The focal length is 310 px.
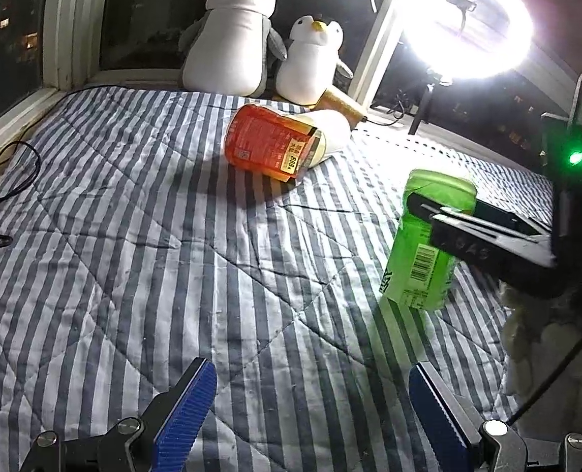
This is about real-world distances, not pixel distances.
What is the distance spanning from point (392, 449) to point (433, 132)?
823 millimetres

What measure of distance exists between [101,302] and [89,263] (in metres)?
0.046

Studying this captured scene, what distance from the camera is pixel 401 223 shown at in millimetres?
246

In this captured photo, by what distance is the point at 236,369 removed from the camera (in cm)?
20.5

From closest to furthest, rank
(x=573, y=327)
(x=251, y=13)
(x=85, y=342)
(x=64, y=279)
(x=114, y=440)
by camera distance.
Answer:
(x=114, y=440) < (x=573, y=327) < (x=85, y=342) < (x=64, y=279) < (x=251, y=13)

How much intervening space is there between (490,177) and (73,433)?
861mm

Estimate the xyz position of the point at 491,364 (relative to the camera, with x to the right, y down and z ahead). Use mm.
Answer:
(207, 127, 254)

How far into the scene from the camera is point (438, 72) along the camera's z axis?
0.608 metres

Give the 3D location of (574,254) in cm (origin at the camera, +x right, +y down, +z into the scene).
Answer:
(14.8, 0.3, 11.4)

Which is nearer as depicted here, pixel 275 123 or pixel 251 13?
pixel 275 123

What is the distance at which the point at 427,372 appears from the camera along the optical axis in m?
0.100

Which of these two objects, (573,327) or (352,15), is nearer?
(573,327)

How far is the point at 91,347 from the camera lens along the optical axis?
187mm

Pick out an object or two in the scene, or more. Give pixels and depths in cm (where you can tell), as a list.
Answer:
- striped quilt (108,262): 24.3 cm
- green cup (422,240)
- orange cup (268,142): 34.3 cm
- glaring ring light (466,21)
- smooth white cup (332,127): 41.1 cm

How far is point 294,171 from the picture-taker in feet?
1.153

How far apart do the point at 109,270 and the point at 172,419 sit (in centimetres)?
20.3

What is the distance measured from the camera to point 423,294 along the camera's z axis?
0.239m

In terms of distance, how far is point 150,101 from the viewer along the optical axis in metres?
0.491
